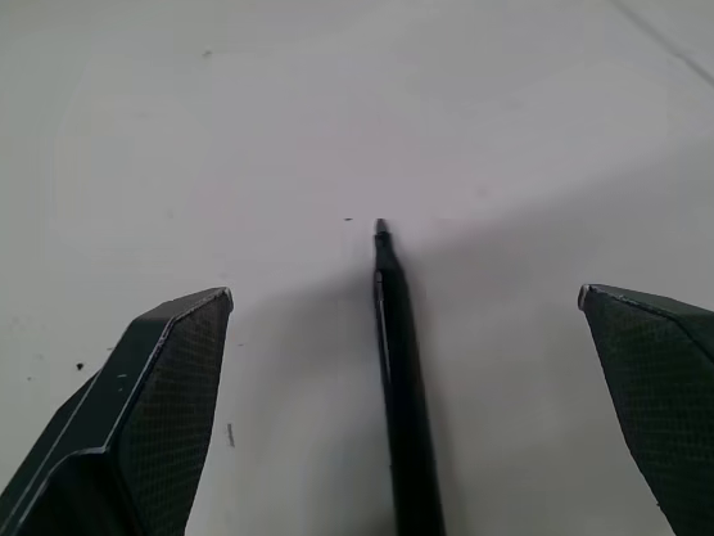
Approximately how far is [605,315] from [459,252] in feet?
0.141

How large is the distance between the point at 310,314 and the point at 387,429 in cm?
3.3

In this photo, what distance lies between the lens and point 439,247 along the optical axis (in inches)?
5.22

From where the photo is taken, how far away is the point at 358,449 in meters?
0.106

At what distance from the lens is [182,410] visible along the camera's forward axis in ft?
0.242

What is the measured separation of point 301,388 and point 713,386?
0.244 ft

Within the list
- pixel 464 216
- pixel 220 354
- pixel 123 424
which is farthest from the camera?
pixel 464 216

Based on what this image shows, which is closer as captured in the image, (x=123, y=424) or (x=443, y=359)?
(x=123, y=424)

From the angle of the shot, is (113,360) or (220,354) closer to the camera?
(113,360)

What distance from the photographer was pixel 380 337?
4.68 inches

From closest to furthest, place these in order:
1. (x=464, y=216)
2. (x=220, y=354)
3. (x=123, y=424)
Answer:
(x=123, y=424), (x=220, y=354), (x=464, y=216)

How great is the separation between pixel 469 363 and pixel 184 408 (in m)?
0.065

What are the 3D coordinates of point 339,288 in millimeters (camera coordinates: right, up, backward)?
(-4, -5, -127)

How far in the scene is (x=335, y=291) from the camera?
12.7 cm

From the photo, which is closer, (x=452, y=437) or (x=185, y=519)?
(x=185, y=519)

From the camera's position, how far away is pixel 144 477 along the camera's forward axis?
6.1cm

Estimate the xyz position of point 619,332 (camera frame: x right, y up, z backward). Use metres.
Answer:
(0.046, -0.011, -0.091)

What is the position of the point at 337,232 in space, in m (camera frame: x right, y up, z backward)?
(-0.005, 0.010, -0.137)

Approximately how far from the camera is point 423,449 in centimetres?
10.4

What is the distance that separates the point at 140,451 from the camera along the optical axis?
6.1cm

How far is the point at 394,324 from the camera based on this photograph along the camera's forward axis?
0.392 feet
